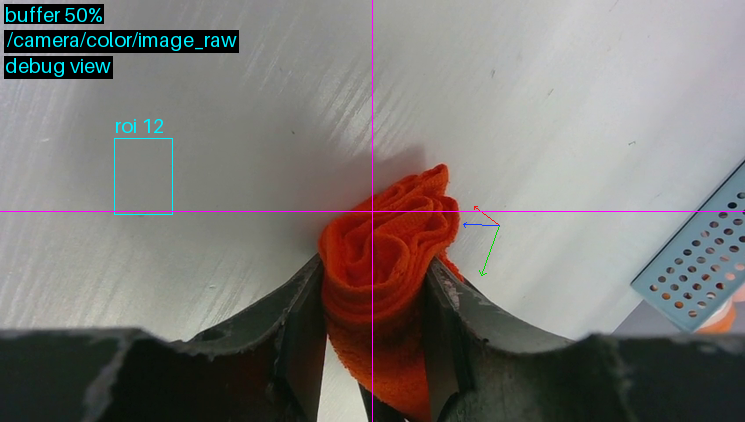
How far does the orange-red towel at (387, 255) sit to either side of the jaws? Right: 0.5 cm.
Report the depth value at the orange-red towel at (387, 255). 12.3 cm.
